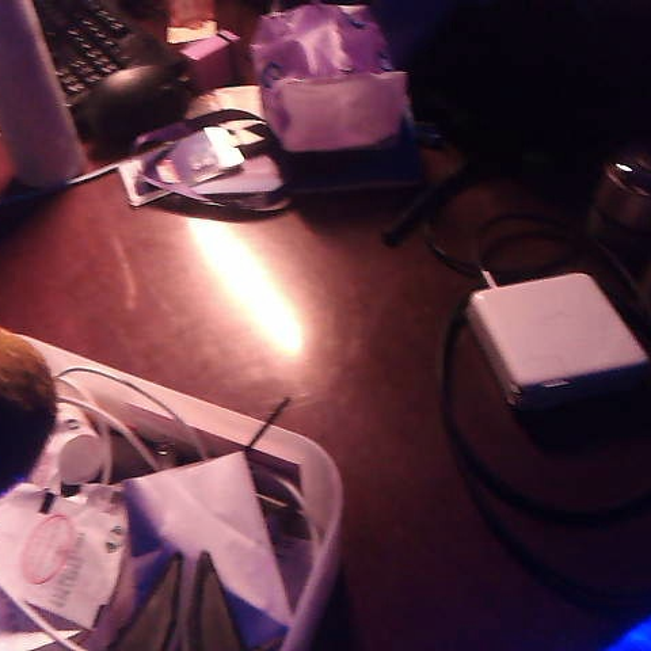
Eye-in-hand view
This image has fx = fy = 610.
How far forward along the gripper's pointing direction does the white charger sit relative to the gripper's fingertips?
Still 253 millimetres.
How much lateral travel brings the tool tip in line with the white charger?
190 millimetres right, approximately.
